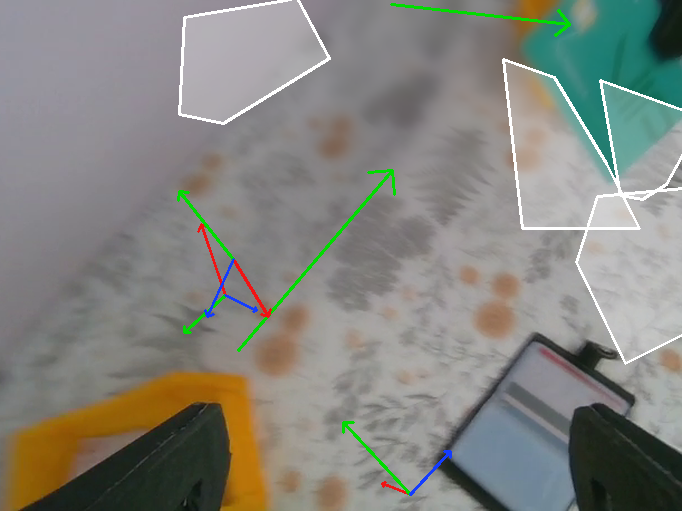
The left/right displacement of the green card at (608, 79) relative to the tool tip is 8.6 cm to the right.
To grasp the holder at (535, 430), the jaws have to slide right.
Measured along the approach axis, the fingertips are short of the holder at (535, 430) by 24.1 cm.
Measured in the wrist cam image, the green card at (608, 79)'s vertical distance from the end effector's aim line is 5.3 cm up.
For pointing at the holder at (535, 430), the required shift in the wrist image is down.
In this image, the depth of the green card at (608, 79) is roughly 19.8 cm.
